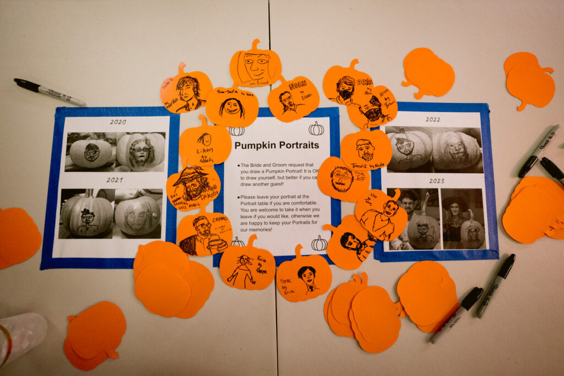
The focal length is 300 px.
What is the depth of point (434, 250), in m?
0.566
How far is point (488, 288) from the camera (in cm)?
56.4
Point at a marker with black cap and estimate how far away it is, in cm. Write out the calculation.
Position in the image: (459, 312)
Endpoints: (431, 343), (481, 288)
Apparent size = sqrt((481 - 431)**2 + (343 - 288)**2) = 74 px
Real size ~ 13.5 cm
Distance from the camera = focal length * real size / apparent size = 300 * 13.5 / 74 = 54.7 cm
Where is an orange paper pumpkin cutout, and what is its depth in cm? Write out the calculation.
Position in the image: (427, 295)
Endpoints: (421, 261), (434, 331)
Apparent size = sqrt((434 - 421)**2 + (331 - 261)**2) = 71 px
Real size ~ 13.3 cm
Distance from the camera = focal length * real size / apparent size = 300 * 13.3 / 71 = 56.2 cm
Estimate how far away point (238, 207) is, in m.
0.558
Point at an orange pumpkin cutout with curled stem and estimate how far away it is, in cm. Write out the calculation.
Position in the image: (303, 277)
Endpoints: (276, 285), (330, 268)
Apparent size = sqrt((330 - 276)**2 + (285 - 268)**2) = 57 px
Real size ~ 10.5 cm
Distance from the camera = focal length * real size / apparent size = 300 * 10.5 / 57 = 55.3 cm
